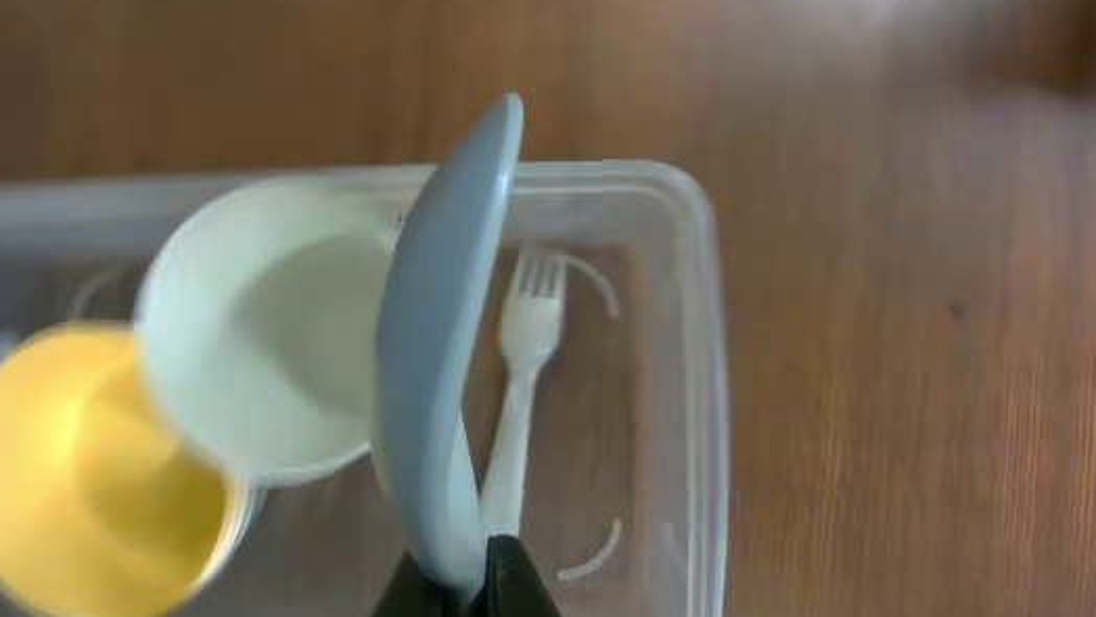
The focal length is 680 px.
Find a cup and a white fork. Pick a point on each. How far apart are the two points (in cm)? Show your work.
Cup: at (262, 289), depth ≈ 20.5 cm
White fork: at (536, 298), depth ≈ 30.7 cm
Gap in the image plane ≈ 9.3 cm
Depth gap = 30.7 - 20.5 = 10.2 cm
Straight-line distance = sqrt(gap in the image plane^2 + depth gap^2) = sqrt(9.3^2 + 10.2^2) = 13.8 cm
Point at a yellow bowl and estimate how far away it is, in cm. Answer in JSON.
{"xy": [103, 519], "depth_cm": 31.3}
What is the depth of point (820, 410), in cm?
29.0
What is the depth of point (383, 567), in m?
0.324
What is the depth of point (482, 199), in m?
0.073
